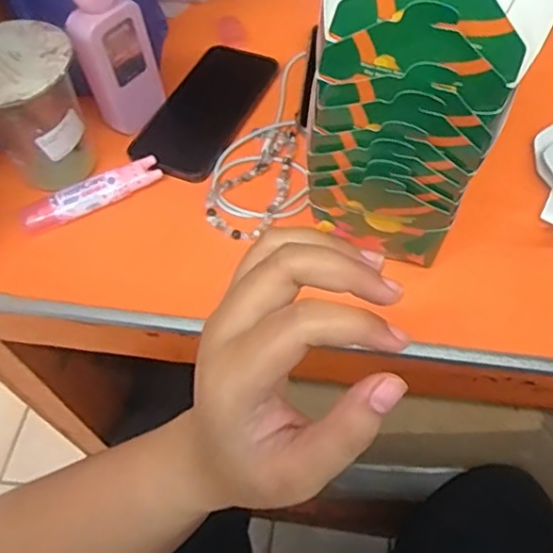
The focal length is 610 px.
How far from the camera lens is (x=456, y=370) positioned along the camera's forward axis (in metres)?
0.444

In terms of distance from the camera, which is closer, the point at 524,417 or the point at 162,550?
the point at 162,550

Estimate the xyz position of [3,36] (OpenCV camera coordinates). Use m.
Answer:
(-0.205, -0.181, 0.461)

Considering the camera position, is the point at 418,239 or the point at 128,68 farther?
the point at 128,68

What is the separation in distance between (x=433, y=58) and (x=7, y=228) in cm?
38.7

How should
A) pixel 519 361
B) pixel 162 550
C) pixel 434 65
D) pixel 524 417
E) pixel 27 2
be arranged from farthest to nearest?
1. pixel 524 417
2. pixel 27 2
3. pixel 519 361
4. pixel 162 550
5. pixel 434 65

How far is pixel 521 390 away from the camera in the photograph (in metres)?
0.451

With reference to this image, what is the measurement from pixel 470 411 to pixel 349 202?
0.328 meters

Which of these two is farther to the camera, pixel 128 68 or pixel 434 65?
pixel 128 68

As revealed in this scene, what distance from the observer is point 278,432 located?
9.73 inches

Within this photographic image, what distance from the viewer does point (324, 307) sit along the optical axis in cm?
22.4

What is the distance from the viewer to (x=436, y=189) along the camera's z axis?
1.178 feet

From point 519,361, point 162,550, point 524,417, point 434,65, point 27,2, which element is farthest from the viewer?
point 524,417

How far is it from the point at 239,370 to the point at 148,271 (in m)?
0.366

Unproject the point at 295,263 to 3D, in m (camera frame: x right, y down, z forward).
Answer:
(0.008, -0.006, 0.234)

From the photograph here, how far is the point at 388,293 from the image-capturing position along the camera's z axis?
9.38 inches

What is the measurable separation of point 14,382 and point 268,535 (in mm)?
685

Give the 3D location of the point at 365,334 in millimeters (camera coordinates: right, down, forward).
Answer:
(33, 20, 225)

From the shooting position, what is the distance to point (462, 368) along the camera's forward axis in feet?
1.454

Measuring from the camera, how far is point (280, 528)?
1.160 m

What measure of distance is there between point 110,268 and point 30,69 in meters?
0.186

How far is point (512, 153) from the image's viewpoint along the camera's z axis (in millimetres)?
505

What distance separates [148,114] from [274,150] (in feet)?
0.404
